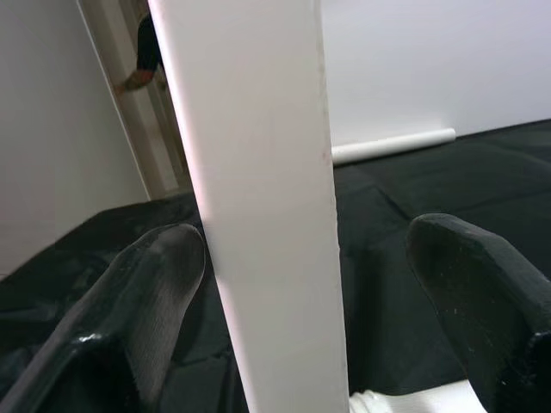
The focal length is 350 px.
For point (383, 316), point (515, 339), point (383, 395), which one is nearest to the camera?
point (515, 339)

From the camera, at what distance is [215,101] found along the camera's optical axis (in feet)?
0.252

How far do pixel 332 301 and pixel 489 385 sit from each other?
0.042 metres

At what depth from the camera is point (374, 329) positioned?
23.4cm

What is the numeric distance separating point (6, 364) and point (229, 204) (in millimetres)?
299

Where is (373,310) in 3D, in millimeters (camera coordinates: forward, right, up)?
(251, 66, -75)

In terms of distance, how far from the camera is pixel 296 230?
9.1 cm

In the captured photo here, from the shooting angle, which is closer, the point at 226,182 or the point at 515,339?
the point at 515,339

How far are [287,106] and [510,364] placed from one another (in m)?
0.066

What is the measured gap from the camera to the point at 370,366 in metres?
0.207

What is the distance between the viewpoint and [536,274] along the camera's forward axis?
0.065m

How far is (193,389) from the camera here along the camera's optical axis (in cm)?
21.7

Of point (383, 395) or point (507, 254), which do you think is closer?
point (507, 254)

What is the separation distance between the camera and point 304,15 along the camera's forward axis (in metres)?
0.073

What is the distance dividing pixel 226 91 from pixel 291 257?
0.148 feet

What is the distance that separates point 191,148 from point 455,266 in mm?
66

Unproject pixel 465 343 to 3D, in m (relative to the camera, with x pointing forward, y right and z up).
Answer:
(0.074, 0.039, -0.030)

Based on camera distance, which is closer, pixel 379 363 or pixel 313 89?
pixel 313 89

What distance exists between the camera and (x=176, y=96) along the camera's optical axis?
7.7cm

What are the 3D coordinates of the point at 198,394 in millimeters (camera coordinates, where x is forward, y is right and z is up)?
(213, -51, -116)

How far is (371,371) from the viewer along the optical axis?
204 millimetres

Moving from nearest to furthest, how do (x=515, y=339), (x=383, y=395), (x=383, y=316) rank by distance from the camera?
(x=515, y=339) < (x=383, y=395) < (x=383, y=316)
